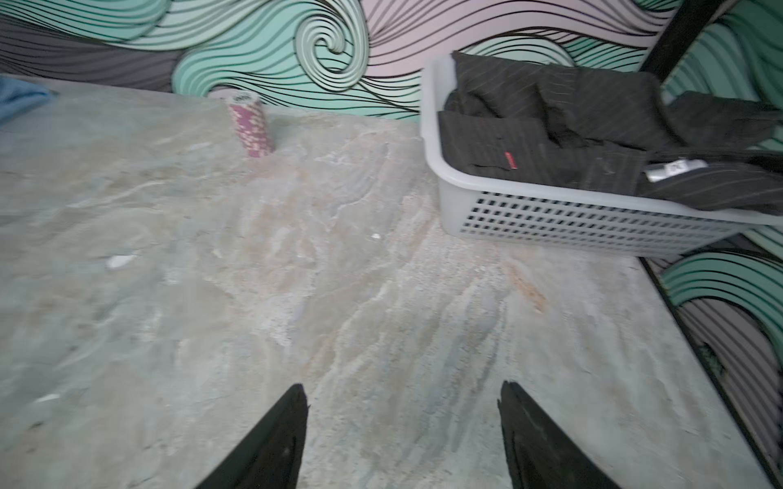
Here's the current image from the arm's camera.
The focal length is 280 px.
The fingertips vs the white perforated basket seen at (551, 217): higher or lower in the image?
lower
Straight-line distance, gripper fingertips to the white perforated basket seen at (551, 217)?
22.9 centimeters
